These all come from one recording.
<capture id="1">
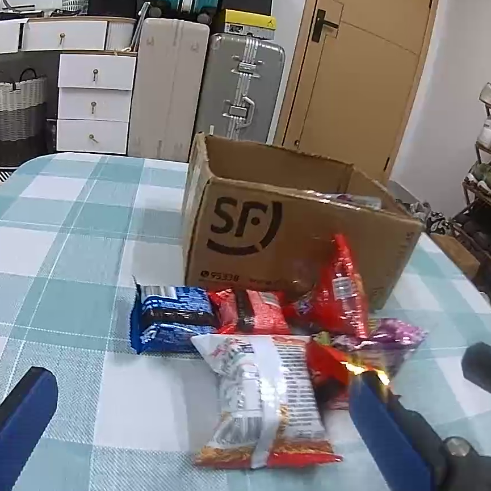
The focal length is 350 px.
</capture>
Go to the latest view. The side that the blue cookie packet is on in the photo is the left.
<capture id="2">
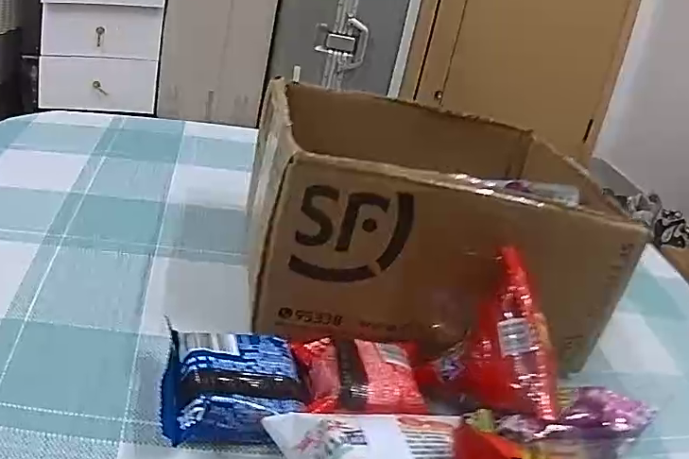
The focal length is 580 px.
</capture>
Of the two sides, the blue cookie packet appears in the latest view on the left.
